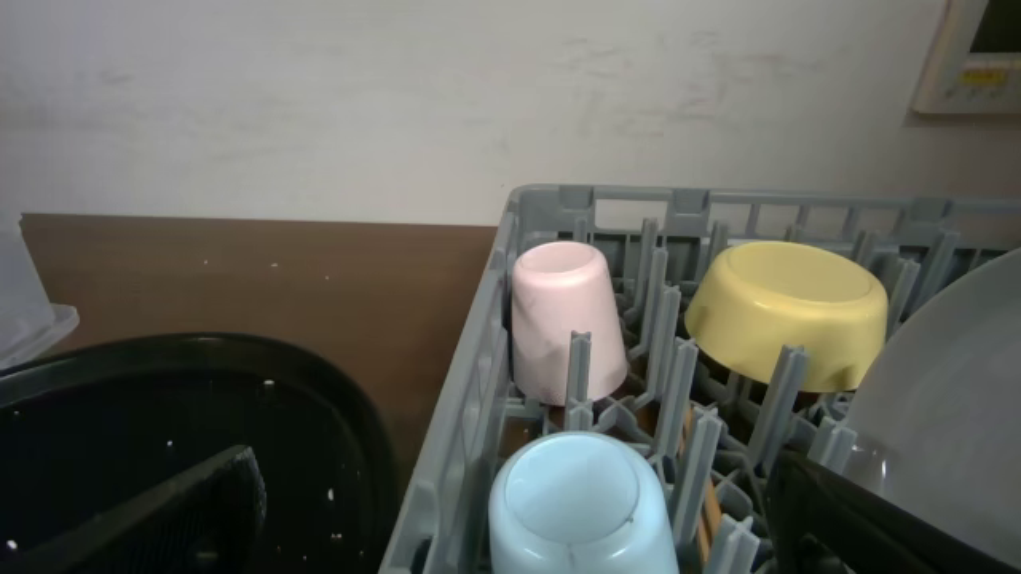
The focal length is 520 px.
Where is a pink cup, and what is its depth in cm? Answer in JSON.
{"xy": [562, 289], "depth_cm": 29.7}
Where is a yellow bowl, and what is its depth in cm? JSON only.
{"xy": [785, 294], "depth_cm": 29.3}
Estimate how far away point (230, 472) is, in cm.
8.6
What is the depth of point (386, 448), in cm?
30.5
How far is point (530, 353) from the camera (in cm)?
32.0
